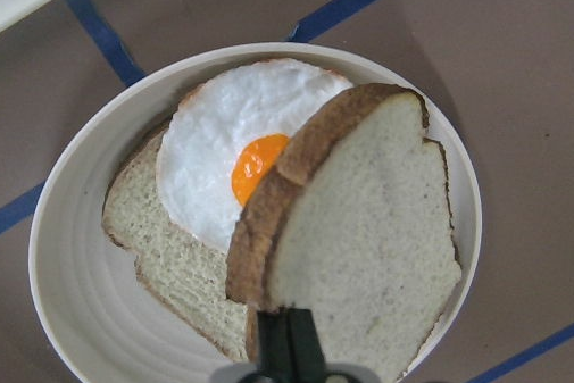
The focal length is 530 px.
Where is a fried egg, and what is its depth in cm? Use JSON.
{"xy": [242, 150], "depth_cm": 20.8}
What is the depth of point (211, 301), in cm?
24.1
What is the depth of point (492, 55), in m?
0.24
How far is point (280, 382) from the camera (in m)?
0.11
